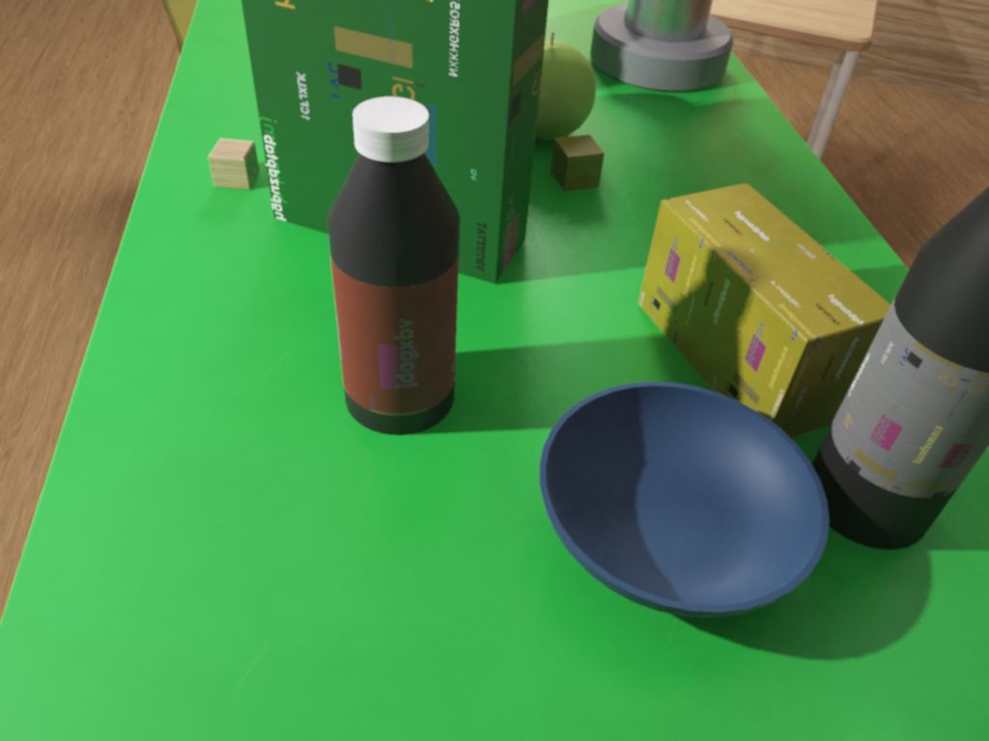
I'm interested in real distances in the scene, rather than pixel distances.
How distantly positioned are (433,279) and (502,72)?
0.435ft

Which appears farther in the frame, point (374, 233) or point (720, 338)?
point (720, 338)

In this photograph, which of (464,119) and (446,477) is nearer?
(446,477)

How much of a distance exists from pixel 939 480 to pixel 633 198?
0.314 m

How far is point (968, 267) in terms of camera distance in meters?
0.298

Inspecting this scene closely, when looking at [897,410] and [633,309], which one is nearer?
[897,410]

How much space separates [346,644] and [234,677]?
4.5 centimetres

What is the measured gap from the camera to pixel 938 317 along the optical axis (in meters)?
0.310

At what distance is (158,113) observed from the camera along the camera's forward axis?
2.301 m

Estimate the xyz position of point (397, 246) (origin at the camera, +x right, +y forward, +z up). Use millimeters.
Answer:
(-40, 345, 52)

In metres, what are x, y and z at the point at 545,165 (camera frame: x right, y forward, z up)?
(0.038, 0.627, 0.156)

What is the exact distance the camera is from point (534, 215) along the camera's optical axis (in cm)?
57.7

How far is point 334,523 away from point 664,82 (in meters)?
0.516

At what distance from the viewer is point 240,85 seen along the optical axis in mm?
694

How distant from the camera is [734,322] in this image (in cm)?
42.6

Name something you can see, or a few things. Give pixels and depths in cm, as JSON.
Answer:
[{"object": "bottle", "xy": [395, 274], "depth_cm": 35.2}, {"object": "block", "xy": [234, 164], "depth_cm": 56.6}]

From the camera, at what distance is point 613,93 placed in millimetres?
723

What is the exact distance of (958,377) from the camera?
1.035ft
